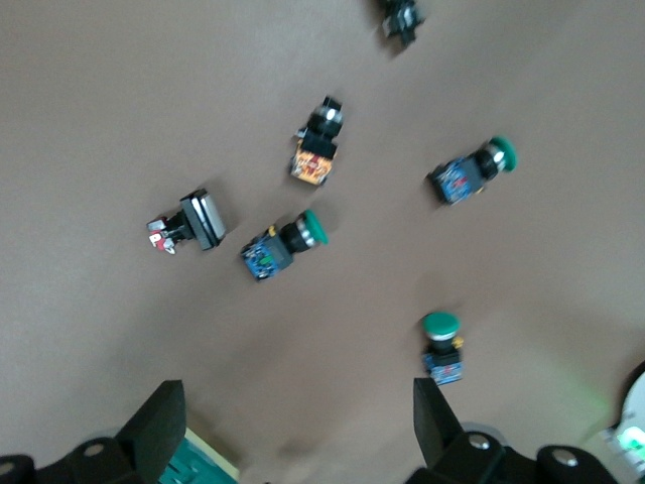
**What's the spacing between the jaw tips and the black square-faced push-button seen at x=189, y=222?**
roughly 221mm

**how should u move the fingers to reach the round green-capped push-button seen at x=282, y=244 (side, height, depth)**
left: 26mm / up: 36mm / forward: 203mm

